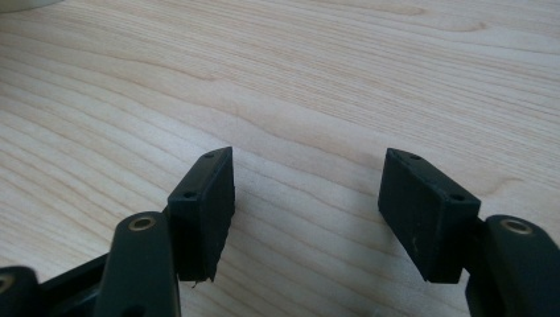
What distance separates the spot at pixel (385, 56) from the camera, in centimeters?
Depth: 14.9 centimeters.

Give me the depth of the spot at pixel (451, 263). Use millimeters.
The camera is 68 millimeters from the spot at pixel (451, 263).

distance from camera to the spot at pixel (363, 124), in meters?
It's about 0.129 meters away.

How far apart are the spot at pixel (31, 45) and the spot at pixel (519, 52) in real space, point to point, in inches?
Approximately 10.3 inches.

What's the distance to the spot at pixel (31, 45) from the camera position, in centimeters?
Its depth is about 15.6 centimeters.

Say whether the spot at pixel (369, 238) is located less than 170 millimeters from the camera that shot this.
yes

